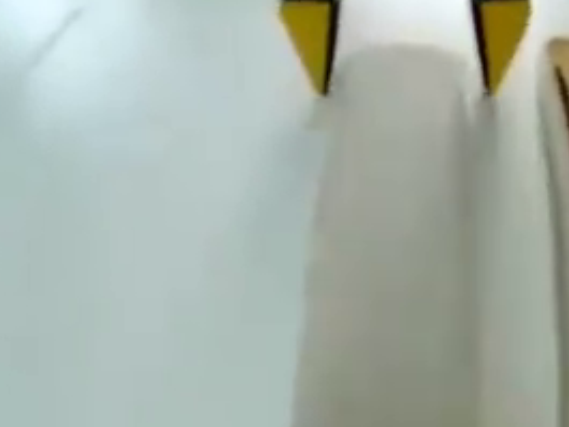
Measure the surface at x=520, y=144 to the surface at x=505, y=391, straight line. (Unit: centimetres) Answer in JSON.
=> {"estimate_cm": 10.0}
Taking depth into account, what's the distance between the surface at x=35, y=376 and the surface at x=48, y=286? (Unit: centimetres) Answer in JSON.
=> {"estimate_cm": 4.1}
is the surface at x=48, y=286 nearer to camera compared to the surface at x=505, y=391
Answer in JSON.
=> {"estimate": false}
what is distance of the surface at x=35, y=376 to the camera
(Unit: centimetres) Answer in JSON.
=> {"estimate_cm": 16.2}
